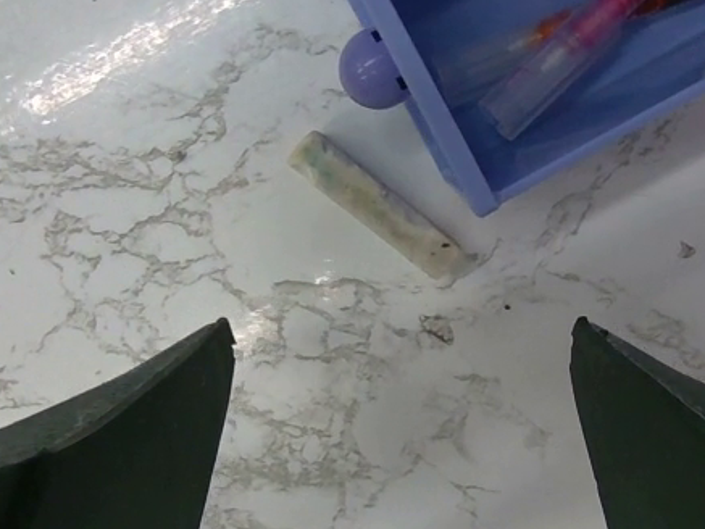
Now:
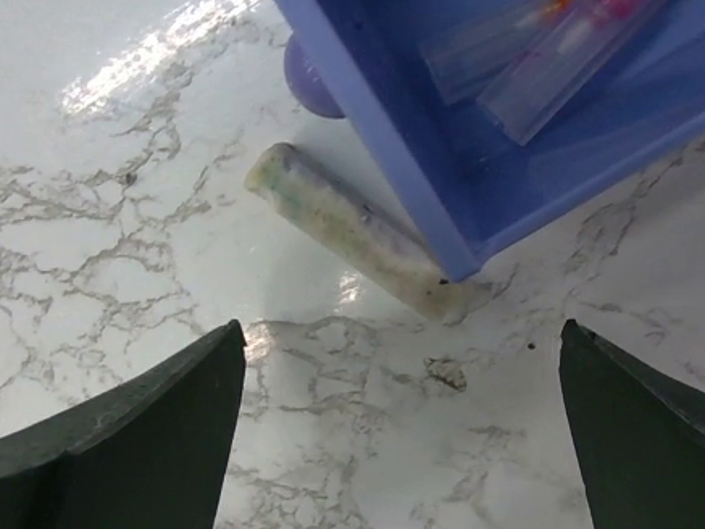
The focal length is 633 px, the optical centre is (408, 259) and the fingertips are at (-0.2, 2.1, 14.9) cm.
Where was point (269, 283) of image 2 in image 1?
[293, 249]
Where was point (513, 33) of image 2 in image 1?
[506, 54]
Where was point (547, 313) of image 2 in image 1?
[521, 280]
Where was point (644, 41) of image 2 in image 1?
[603, 67]
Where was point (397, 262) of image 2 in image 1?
[409, 228]
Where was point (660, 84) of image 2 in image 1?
[613, 99]
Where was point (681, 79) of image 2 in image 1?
[629, 95]
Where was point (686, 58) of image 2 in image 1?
[633, 81]
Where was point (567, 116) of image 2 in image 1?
[544, 121]
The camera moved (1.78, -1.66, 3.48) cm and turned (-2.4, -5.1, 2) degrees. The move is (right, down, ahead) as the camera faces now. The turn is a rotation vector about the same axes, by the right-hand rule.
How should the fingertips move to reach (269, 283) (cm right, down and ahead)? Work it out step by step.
Match in image 1: (293, 249)
Lens distortion: small
Without the rotation = (293, 249) rotated by (2.4, 5.1, -2) degrees = (350, 226)
Parallax in x = 350 − 269 = 81 px
Pixels from centre = 350 − 408 = -58 px
Depth = (focal length × move right − pixels from centre × move ahead) ÷ parallax = (633 × 1.78 − (-58) × 3.48) ÷ 81 = (1126.74 − (-201.84)) ÷ 81 = 1328.58 ÷ 81 = 16.4 cm
Right of the camera = (x − centre x) × depth ÷ focal length = (269 − 408) × 16.4 ÷ 633 = -3.6 cm
Down from the camera = (y − centre y) × depth ÷ focal length = (283 − 259) × 16.4 ÷ 633 = 0.6 cm
From the fingertips = (right, down, depth) − fingertips = (-3.6, 0.6, 16.4) − (-0.2, 2.1, 14.9) = (-3.4, -1.5, 1.5) cm
If I closed now, would that point be between the fingertips? no
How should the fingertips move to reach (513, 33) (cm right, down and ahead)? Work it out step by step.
Match in image 1: (506, 54)
Lens distortion: small
Without the rotation = (506, 54) rotated by (2.4, 5.1, -2) degrees = (559, 16)
Parallax in x = 559 − 513 = 46 px
Pixels from centre = 559 − 408 = 151 px
Depth = (focal length × move right − pixels from centre × move ahead) ÷ parallax = (633 × 1.78 − 151 × 3.48) ÷ 46 = (1126.74 − 525.48) ÷ 46 = 601.26 ÷ 46 = 13.1 cm
Right of the camera = (x − centre x) × depth ÷ focal length = (513 − 408) × 13.1 ÷ 633 = 2.2 cm
Down from the camera = (y − centre y) × depth ÷ focal length = (33 − 259) × 13.1 ÷ 633 = -4.7 cm
From the fingertips = (right, down, depth) − fingertips = (2.2, -4.7, 13.1) − (-0.2, 2.1, 14.9) = (2.4, -6.8, -1.8) cm
If I closed now, would that point be between the fingertips? no
